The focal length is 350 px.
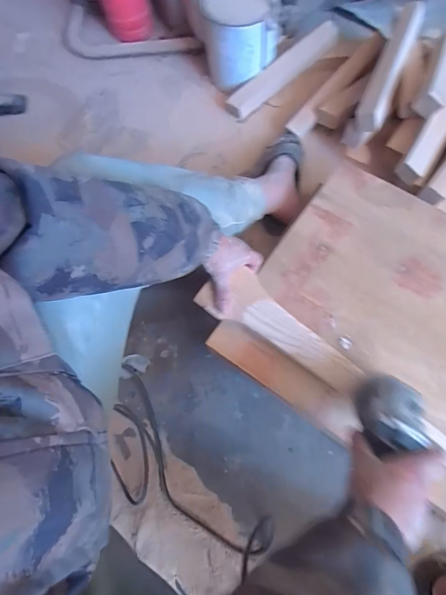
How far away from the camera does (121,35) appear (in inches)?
41.33

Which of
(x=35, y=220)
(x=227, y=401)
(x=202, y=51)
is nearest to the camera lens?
(x=35, y=220)

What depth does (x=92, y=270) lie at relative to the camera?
1.204ft

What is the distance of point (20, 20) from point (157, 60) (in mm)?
465

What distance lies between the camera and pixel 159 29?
3.287ft

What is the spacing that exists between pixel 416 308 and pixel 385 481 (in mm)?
322

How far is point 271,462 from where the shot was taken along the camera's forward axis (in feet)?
2.021

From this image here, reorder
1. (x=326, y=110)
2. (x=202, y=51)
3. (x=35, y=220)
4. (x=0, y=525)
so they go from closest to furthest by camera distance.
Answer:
(x=0, y=525) → (x=35, y=220) → (x=326, y=110) → (x=202, y=51)

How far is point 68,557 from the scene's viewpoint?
0.199m

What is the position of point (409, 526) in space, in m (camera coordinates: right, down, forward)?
(0.191, 0.231, 0.342)

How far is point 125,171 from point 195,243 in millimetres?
152

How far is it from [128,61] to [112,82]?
0.086m

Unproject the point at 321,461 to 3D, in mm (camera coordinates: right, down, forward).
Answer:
(178, 289, 613)

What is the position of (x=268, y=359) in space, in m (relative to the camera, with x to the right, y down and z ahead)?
(0.076, 0.098, 0.554)

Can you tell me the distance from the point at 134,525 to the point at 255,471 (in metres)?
0.209

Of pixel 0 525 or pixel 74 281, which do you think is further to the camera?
pixel 74 281

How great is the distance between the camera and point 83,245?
34.2 cm

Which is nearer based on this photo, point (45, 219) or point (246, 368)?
point (45, 219)

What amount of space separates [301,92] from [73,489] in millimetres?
979

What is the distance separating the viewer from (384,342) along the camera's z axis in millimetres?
556

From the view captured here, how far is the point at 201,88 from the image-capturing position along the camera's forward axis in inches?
38.33

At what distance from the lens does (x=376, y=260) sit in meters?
0.600

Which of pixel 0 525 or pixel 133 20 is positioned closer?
pixel 0 525
